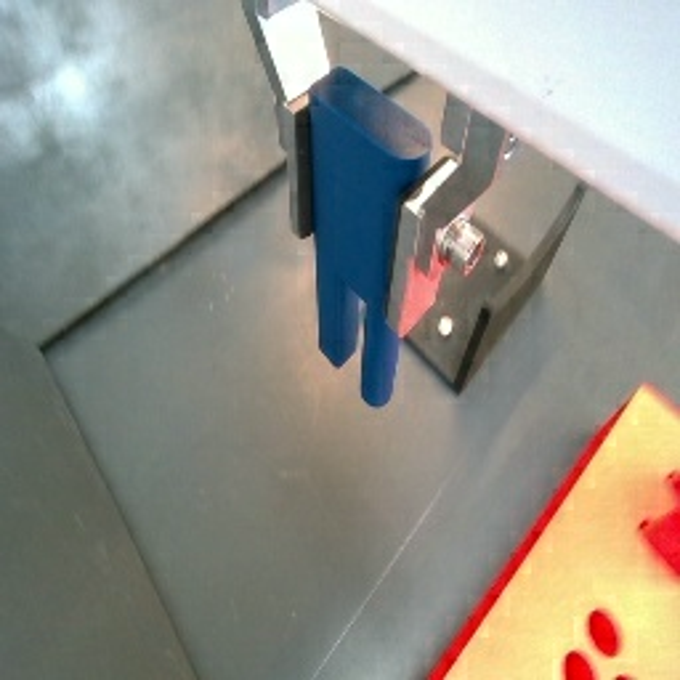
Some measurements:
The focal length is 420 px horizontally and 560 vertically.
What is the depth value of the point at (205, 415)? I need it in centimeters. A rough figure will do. Maybe 29 centimetres.
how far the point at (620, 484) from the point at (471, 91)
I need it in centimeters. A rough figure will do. Just about 21 centimetres.
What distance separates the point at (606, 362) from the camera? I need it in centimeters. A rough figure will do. It's 31 centimetres away.
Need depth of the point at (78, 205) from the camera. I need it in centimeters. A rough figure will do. 31 centimetres.
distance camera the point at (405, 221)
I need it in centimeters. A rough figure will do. Somewhere near 11 centimetres.
